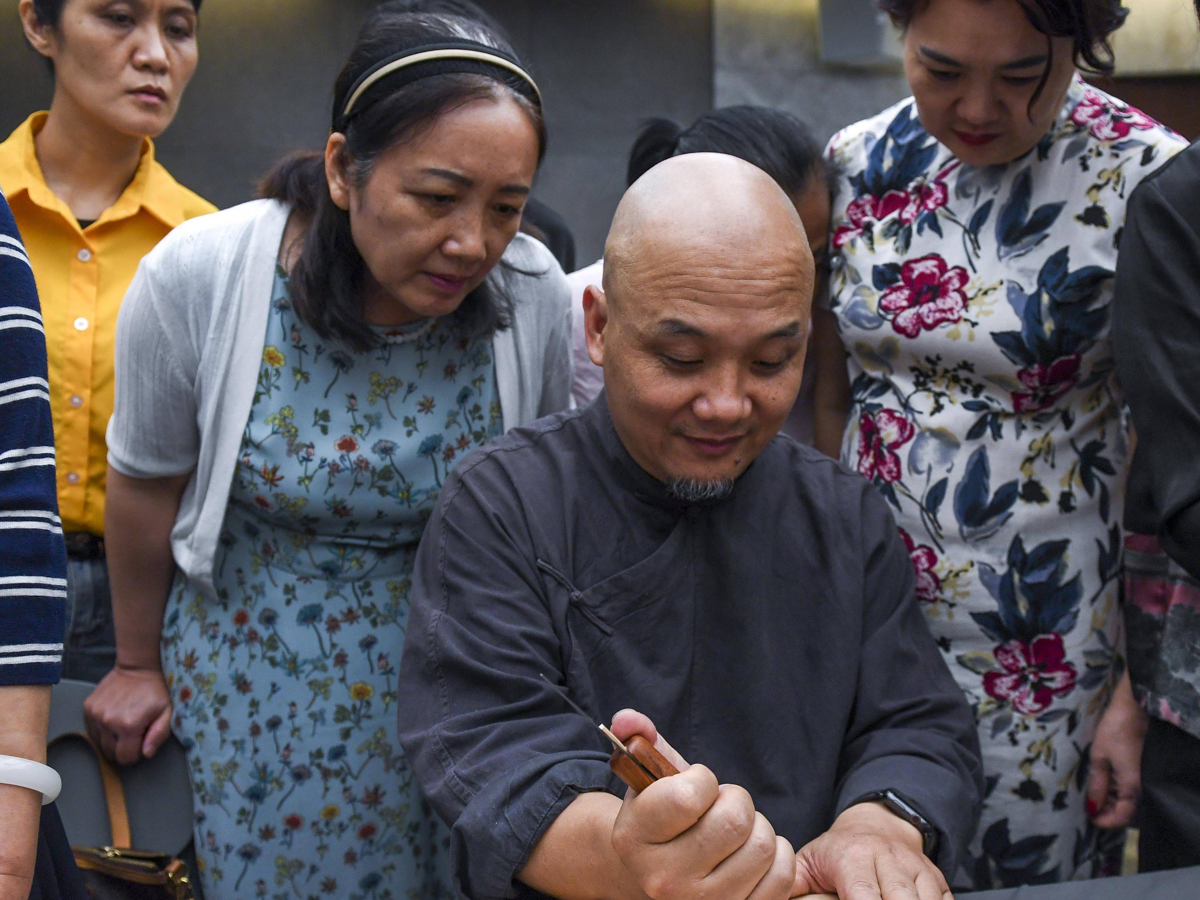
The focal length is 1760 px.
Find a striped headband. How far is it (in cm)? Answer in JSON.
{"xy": [433, 58], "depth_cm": 149.0}
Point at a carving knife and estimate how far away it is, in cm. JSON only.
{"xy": [646, 772], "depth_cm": 108.5}
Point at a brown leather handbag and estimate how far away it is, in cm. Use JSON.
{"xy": [142, 897], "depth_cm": 152.9}
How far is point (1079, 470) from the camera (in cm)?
161.6
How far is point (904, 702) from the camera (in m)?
1.412
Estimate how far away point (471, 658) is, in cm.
130.7
